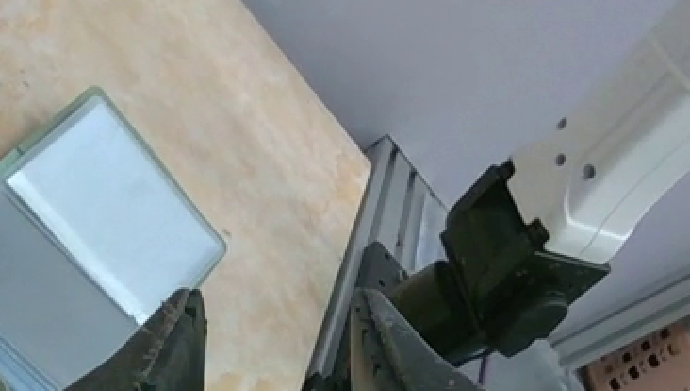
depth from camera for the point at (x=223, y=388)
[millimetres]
It's roughly 389 mm from the lens.

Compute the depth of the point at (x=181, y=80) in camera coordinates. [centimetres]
Its depth is about 52.9 cm.

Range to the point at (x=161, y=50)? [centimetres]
Estimated at 52.8 cm.

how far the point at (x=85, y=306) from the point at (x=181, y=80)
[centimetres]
roughly 23.9 cm

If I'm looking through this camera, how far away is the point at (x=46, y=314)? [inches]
12.0 in from the camera.

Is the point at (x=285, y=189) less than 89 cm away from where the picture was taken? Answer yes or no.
yes

